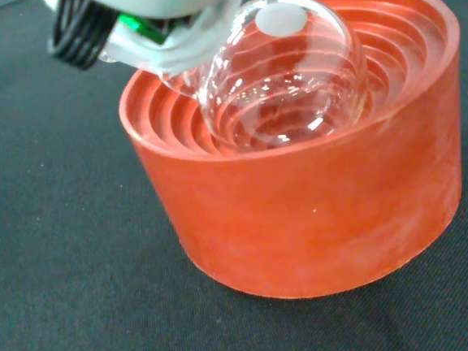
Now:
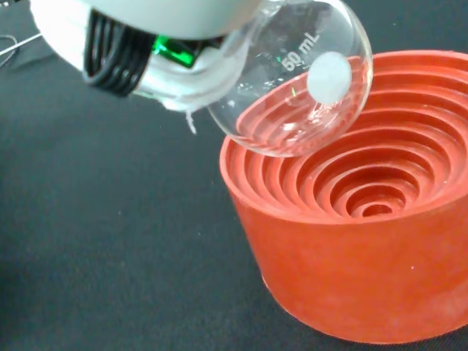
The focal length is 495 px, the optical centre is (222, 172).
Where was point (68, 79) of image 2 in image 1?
[11, 31]
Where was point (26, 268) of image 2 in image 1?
out of view
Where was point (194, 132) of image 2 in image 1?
hidden
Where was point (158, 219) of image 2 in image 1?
[81, 172]
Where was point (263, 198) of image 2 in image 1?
[164, 140]
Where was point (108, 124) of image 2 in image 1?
[46, 75]
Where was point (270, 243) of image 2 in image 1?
[167, 186]
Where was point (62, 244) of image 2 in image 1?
out of view
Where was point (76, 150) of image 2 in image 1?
[9, 101]
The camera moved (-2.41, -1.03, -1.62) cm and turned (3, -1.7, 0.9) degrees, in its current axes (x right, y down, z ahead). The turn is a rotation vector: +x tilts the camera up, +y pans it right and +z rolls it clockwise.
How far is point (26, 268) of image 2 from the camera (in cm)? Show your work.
Same point in image 1: out of view, so can't triangulate
Depth ≈ 23.7 cm
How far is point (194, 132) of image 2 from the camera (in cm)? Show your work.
Same point in image 1: hidden, so can't triangulate
Depth ≈ 27.7 cm
